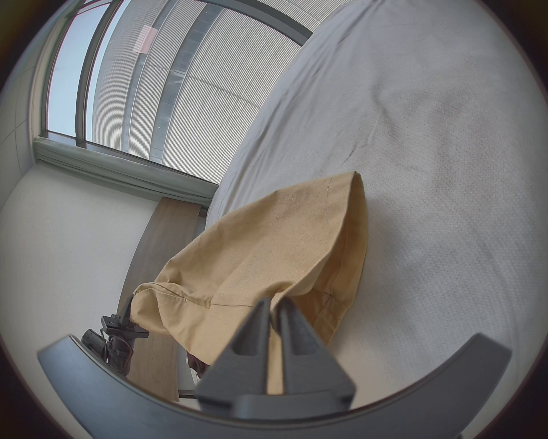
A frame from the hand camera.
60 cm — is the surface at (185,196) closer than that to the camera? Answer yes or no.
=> No
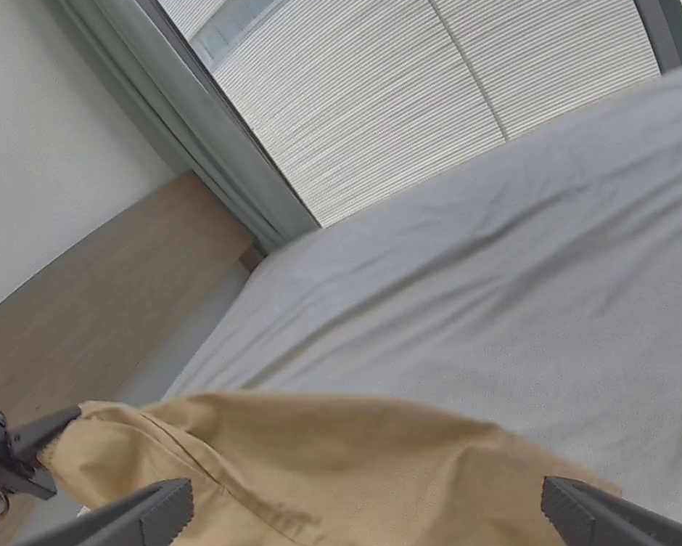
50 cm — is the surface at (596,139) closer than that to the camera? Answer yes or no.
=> No
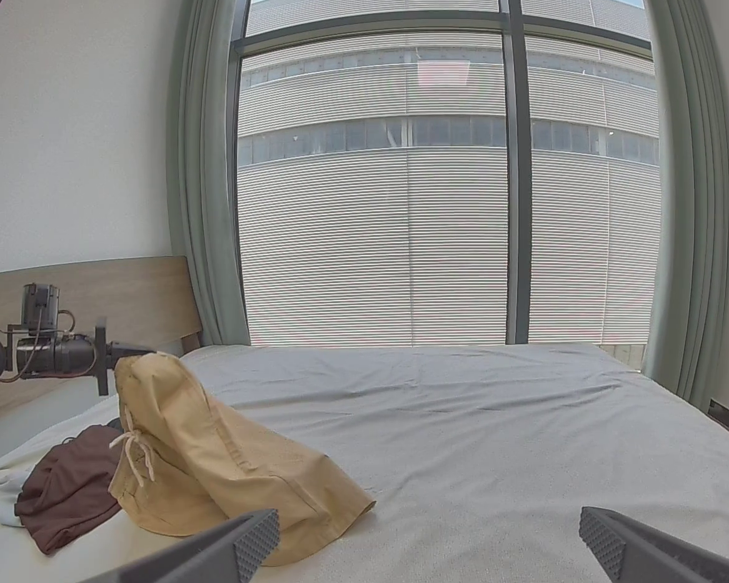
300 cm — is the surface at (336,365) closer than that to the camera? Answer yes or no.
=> Yes
